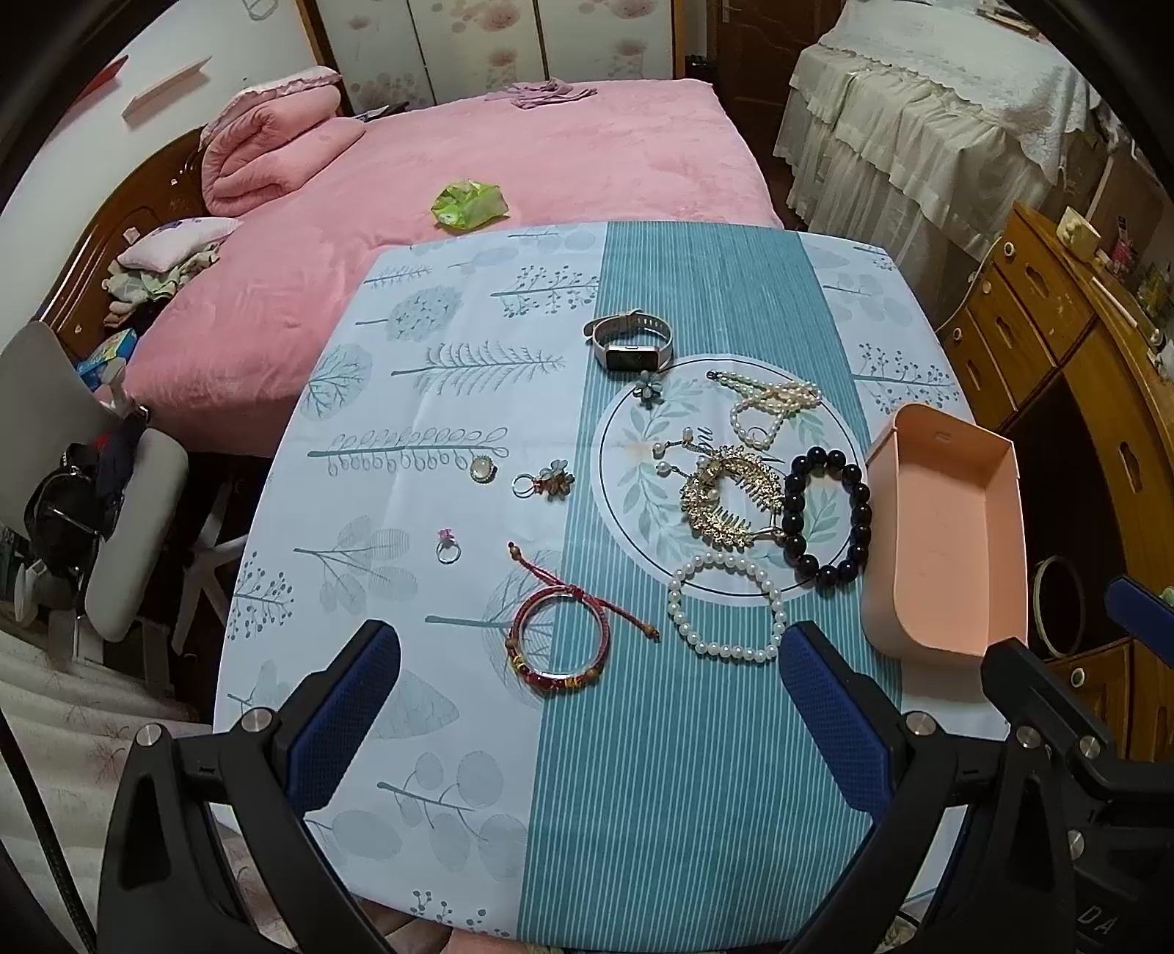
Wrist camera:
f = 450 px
For my lab report, what is the width of the watch?
Answer:
2.7 inches
Which is the more faraway one, the green packet or the watch?
Answer:
The green packet
How far into the scene is the pink cover @ [221, 365], counting from the camera?
Answer:
26.4 inches
How far from the pink cover @ [221, 365] is the green packet @ [467, 203]?
Answer:
23.1 inches
